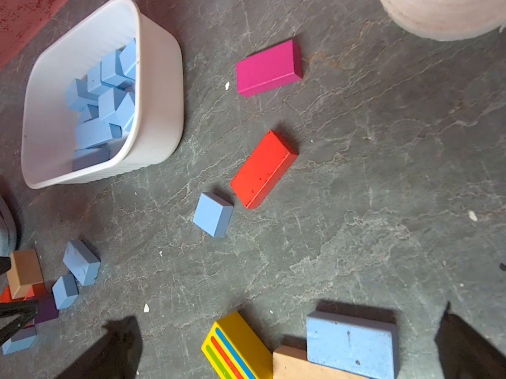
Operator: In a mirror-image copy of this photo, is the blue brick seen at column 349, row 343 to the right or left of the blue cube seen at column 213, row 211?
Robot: left
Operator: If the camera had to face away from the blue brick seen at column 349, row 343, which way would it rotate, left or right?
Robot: left
